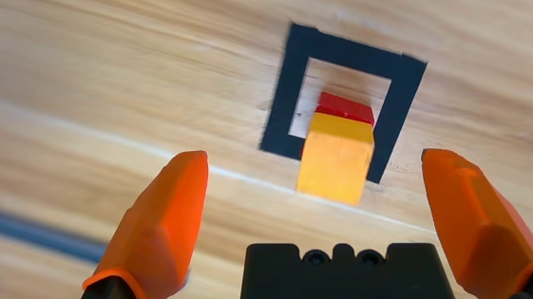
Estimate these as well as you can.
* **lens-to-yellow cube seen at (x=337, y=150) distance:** 0.212 meters
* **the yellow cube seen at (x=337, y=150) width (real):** 0.038 meters
